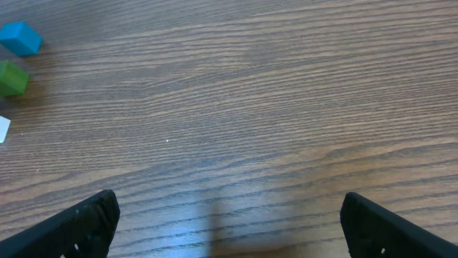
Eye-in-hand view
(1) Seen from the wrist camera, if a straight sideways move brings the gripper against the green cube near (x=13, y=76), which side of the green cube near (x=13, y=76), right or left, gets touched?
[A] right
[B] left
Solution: A
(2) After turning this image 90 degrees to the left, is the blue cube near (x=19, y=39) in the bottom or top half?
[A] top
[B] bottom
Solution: B
